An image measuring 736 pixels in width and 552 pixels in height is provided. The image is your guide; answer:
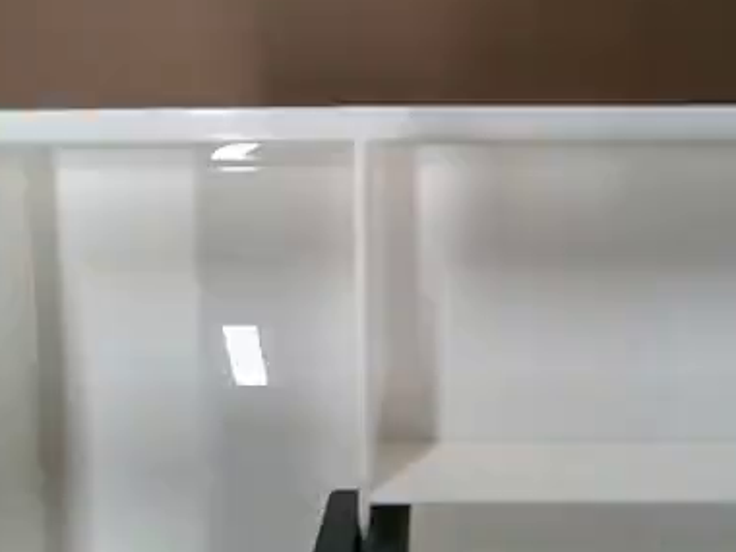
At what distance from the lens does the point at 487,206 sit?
165mm

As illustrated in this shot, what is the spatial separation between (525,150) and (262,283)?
2.56 inches

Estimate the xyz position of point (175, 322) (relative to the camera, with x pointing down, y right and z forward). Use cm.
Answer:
(1.1, -4.3, 17.3)

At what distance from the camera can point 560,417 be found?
16.9cm

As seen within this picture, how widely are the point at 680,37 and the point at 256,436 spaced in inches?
8.88

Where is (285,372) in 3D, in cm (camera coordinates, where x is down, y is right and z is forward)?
(2.2, -1.8, 17.1)

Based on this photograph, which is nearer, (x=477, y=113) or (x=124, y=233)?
(x=477, y=113)

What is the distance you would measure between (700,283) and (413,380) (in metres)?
0.068

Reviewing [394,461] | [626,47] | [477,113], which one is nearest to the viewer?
[477,113]

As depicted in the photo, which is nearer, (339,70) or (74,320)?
(74,320)

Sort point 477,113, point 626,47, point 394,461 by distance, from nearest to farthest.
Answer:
1. point 477,113
2. point 394,461
3. point 626,47

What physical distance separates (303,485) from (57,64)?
0.210m

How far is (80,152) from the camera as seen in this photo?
0.550 feet

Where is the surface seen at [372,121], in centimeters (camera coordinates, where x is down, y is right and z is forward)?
(-3.0, 0.1, 14.5)

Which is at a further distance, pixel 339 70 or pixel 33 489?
pixel 339 70

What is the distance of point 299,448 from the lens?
172 millimetres

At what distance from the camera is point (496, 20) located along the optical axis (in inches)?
11.41

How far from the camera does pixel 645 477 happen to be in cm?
15.9

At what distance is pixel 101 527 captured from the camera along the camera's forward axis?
177mm

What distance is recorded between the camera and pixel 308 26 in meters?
0.294

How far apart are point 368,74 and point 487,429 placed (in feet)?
0.552

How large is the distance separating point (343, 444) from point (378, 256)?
0.143 ft

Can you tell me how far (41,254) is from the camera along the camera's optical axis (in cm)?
17.3
